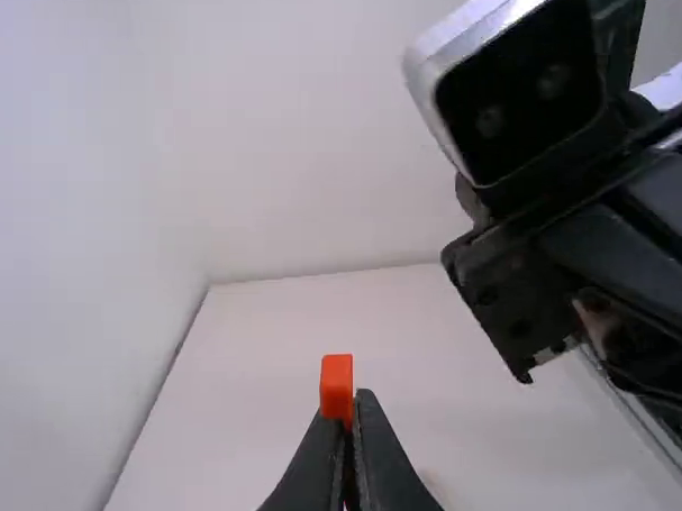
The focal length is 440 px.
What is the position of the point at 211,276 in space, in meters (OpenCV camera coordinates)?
(-0.300, 0.050, 1.022)

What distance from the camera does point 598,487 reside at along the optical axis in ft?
1.588

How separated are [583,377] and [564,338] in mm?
574

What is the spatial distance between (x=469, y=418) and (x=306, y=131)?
0.604m

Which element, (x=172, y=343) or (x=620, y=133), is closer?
(x=620, y=133)

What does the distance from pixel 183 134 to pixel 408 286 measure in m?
0.554

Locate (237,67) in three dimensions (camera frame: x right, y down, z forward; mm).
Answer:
(-195, -353, 826)

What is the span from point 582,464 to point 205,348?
0.617 m

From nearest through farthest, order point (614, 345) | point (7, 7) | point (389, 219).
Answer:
point (614, 345) → point (7, 7) → point (389, 219)

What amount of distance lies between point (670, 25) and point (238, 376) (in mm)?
980

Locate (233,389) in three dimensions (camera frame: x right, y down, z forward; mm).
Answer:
(-172, 213, 700)

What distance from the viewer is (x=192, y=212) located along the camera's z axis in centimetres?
95.2

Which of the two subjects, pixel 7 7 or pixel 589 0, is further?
pixel 7 7

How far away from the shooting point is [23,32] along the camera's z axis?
517 mm

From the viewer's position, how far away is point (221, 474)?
0.557 metres

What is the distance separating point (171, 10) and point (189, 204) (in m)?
0.367

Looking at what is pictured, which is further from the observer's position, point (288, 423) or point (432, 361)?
point (432, 361)

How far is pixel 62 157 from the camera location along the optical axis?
1.843ft

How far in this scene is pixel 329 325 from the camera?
32.76 inches

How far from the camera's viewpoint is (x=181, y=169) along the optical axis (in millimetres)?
908

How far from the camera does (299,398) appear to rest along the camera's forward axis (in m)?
0.665

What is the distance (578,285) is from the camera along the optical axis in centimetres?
13.3

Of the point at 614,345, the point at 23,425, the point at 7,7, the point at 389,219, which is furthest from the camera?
the point at 389,219
